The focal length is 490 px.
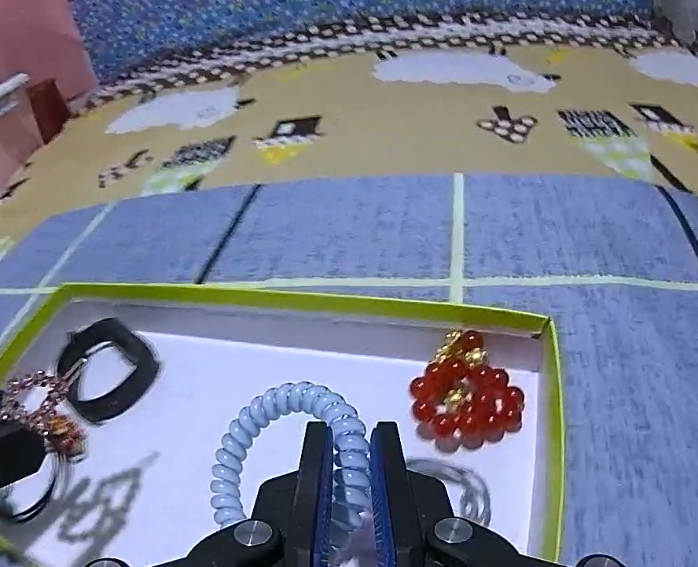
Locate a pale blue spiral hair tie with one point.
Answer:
[272, 442]

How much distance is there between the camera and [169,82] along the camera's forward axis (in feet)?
3.488

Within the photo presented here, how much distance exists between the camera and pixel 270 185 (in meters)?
0.379

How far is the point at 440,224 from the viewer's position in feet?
0.980

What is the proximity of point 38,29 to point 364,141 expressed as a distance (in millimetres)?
1318

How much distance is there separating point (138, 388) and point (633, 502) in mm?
228

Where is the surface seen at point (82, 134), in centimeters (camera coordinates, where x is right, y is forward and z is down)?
(-57.6, 90.7, -33.3)

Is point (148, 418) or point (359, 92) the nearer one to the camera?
point (148, 418)

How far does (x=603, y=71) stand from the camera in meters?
0.764

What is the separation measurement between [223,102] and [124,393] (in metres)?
0.754

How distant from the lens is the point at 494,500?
16.0 centimetres

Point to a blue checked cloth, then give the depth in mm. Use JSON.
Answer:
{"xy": [665, 340], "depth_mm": 200}

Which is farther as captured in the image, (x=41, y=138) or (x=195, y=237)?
(x=41, y=138)

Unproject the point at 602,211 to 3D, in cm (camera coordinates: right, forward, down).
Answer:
(16.7, 28.7, -4.9)

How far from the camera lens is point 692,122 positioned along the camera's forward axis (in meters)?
0.561

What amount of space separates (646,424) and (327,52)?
1062mm

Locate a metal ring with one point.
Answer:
[468,489]

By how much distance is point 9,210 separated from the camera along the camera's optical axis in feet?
2.134

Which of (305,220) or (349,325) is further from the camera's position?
(305,220)

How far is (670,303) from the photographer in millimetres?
217
